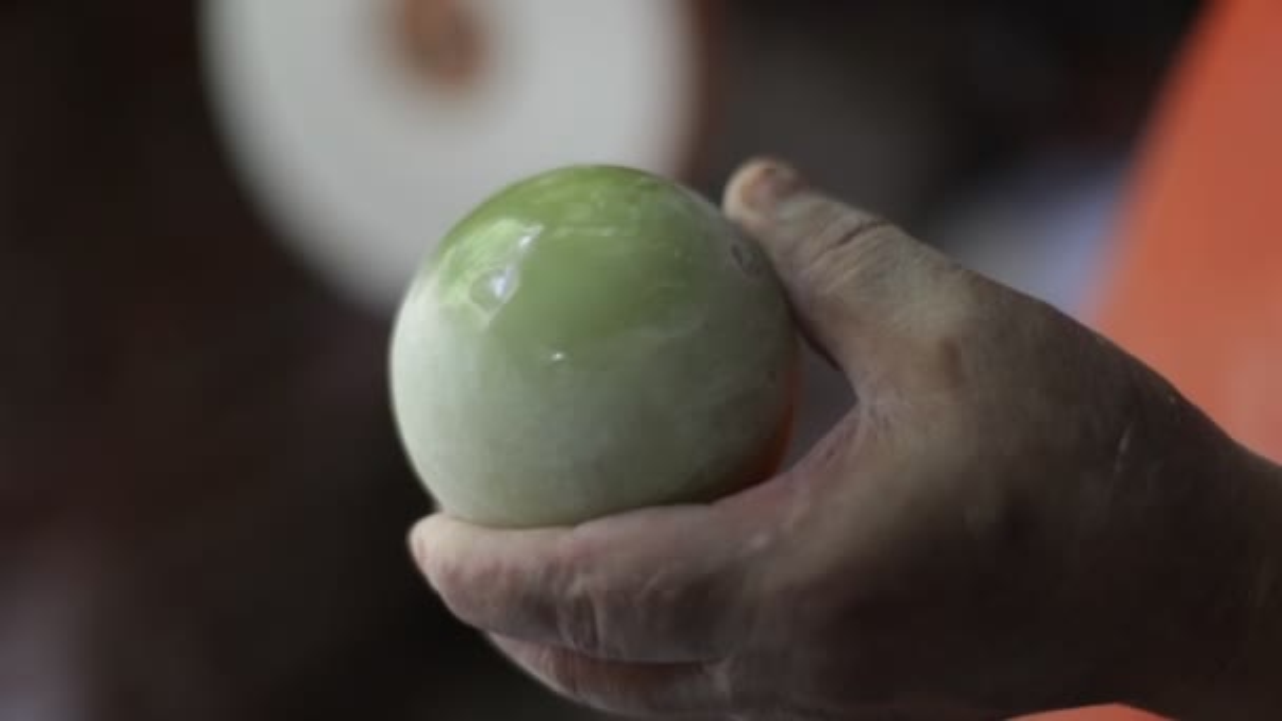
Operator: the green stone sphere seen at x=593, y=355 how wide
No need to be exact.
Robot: 86 mm
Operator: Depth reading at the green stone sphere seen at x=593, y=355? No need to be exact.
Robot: 468 mm
